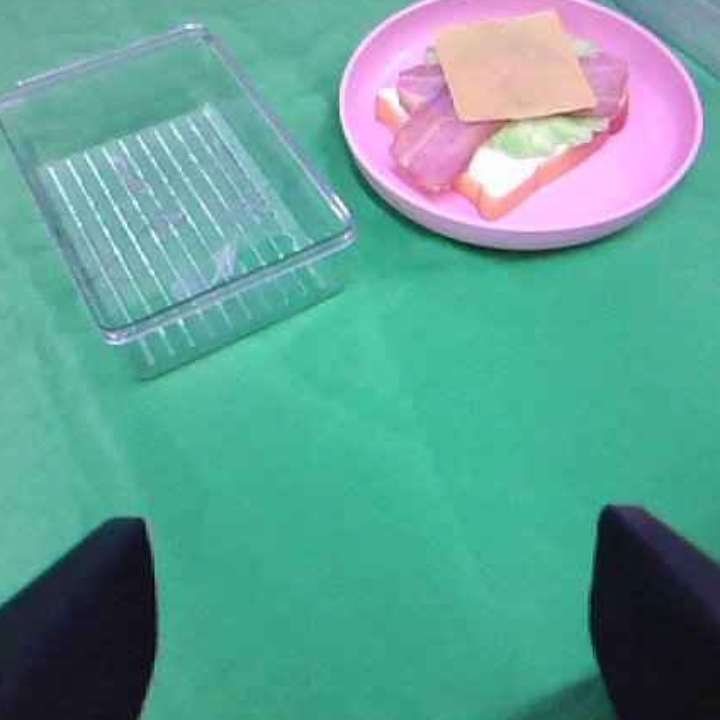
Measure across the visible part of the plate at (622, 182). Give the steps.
Real span: about 20.8 cm
Opposite edges: (340, 118), (702, 118)
Span in pixels = 702 - 340 = 362 px
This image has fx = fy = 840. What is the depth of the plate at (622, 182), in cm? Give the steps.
Depth = focal length * real span / span in pixels = 840 * 20.8 / 362 = 48.3 cm
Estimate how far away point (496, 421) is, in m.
0.410
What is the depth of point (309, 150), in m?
0.512
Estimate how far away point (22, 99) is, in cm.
47.8
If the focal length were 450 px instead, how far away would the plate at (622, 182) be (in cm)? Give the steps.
Depth = focal length * real span / span in pixels = 450 * 20.8 / 362 = 25.9 cm
